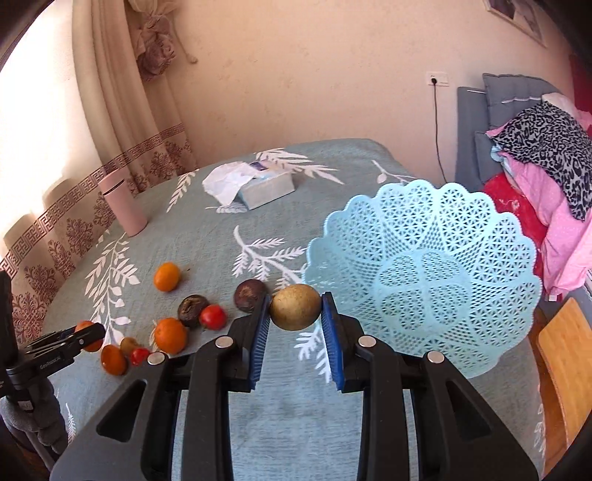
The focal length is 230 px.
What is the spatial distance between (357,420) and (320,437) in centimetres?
3.0

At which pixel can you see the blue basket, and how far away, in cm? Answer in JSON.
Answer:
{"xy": [425, 237], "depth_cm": 23.1}

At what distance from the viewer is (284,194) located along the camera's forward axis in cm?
40.7

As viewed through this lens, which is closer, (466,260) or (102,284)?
(466,260)

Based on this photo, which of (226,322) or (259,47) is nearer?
(226,322)

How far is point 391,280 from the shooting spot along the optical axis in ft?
0.709

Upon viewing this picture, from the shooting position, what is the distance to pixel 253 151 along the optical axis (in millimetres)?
1221

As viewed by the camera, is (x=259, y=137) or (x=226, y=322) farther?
(x=259, y=137)

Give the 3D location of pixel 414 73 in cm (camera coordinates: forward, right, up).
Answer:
(91.1, 70.8, 98.3)

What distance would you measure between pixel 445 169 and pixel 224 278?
162.9cm

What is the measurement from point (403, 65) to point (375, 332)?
1.411 meters

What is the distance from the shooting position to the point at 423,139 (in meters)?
1.168

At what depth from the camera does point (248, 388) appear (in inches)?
2.53

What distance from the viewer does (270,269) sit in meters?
0.277

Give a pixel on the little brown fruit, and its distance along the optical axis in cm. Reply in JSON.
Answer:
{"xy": [295, 312], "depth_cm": 11.1}

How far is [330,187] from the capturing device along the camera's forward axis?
396 millimetres

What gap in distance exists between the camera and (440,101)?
0.997 metres

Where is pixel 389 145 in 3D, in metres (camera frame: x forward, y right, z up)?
(1.208, 0.585, 0.586)

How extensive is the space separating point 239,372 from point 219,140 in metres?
1.329
